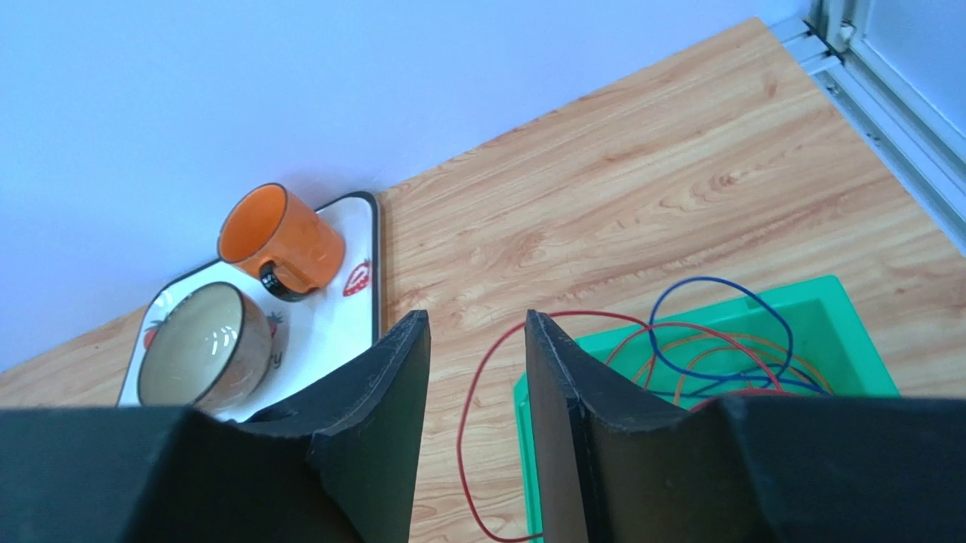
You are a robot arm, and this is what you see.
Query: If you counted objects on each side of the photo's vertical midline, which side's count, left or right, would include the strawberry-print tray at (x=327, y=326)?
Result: left
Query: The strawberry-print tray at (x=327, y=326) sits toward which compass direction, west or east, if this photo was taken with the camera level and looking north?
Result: west
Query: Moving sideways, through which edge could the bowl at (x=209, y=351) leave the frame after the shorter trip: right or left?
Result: left
